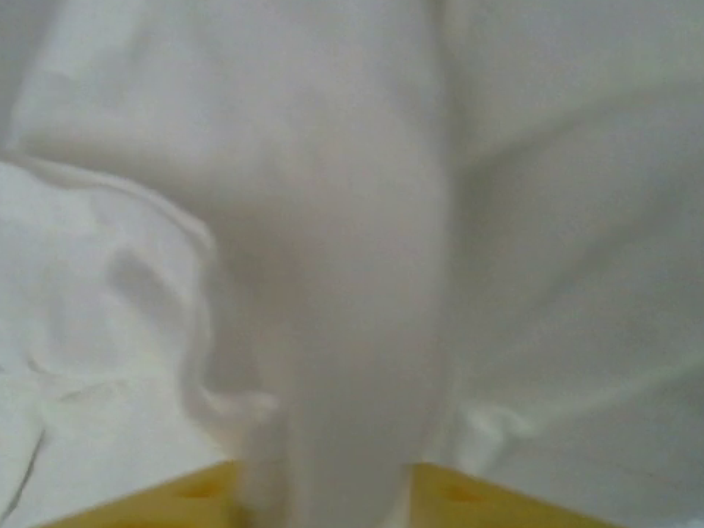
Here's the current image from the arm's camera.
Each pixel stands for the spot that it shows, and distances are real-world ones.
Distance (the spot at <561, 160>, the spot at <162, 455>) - 7 inches
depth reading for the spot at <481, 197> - 5 inches
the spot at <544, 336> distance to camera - 5 inches
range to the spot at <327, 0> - 6 inches
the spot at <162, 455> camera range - 9 inches
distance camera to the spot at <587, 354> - 5 inches
